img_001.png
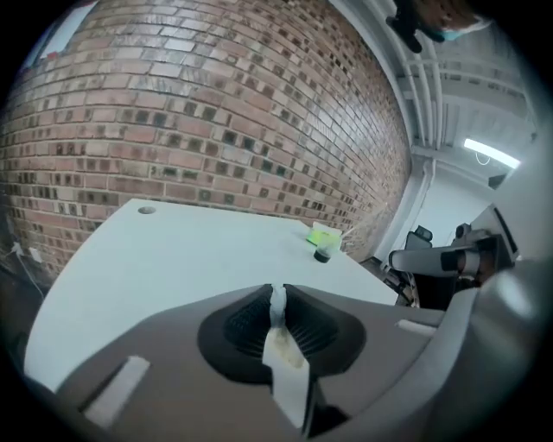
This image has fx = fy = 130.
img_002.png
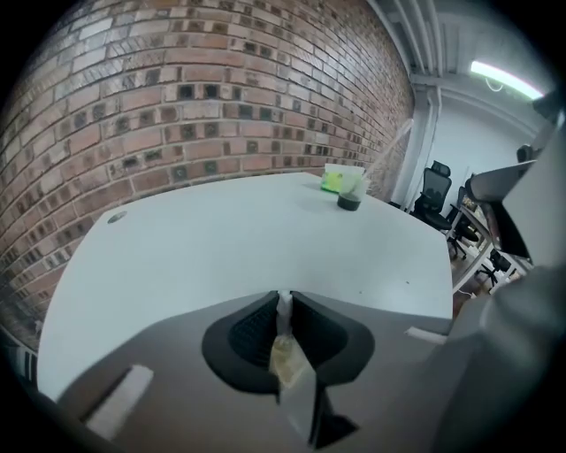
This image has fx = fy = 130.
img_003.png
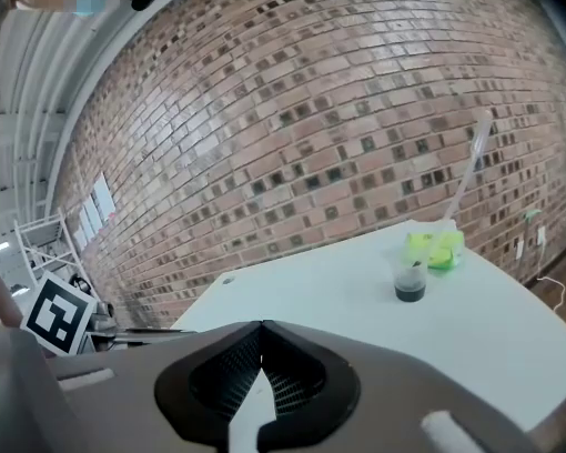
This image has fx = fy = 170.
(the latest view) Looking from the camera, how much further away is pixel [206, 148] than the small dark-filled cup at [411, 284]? Roughly 35.8 centimeters
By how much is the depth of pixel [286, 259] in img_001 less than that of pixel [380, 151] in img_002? 73.9 centimeters
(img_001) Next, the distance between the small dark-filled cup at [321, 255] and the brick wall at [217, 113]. Roughly 58.2 centimeters
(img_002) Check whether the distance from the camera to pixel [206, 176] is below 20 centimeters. No
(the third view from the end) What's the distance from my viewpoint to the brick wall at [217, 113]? Roughly 35.1 centimeters
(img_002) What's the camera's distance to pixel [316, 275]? Roughly 14.2 centimeters
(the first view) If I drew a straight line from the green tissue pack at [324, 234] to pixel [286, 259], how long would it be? Roughly 22.9 centimeters
